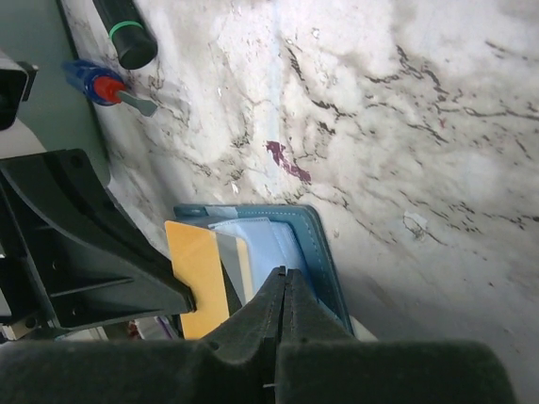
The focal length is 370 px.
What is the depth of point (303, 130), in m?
0.119
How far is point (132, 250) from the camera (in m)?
0.212
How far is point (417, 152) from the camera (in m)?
0.089
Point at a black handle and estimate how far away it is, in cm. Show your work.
Position in the image: (135, 44)
Opposite edges: (109, 37), (143, 22)
Apparent size = √((143 − 109)² + (37 − 22)²) = 37 px
True size ≈ 1.7 cm
Distance from the camera = focal length × true size / apparent size = 370 × 1.7 / 37 = 17.0 cm
